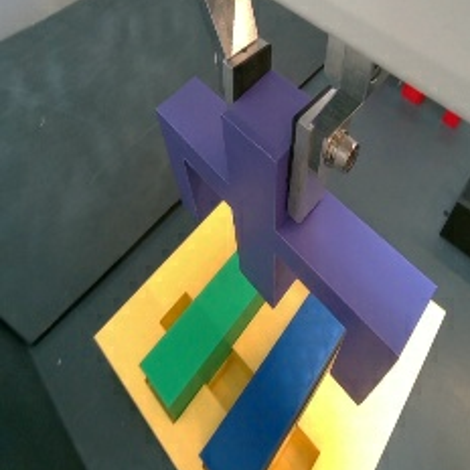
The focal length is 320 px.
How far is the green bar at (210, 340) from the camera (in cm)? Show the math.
Real size ≈ 4.8 cm
Endpoints: (182, 316), (228, 355)
Size in the image = √((228 − 182)² + (355 − 316)²) = 60 px
Depth = focal length × real size / size in the image = 320 × 4.8 / 60 = 25.6 cm
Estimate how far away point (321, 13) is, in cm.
7.2
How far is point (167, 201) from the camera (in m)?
0.411
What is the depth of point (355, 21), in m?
0.066
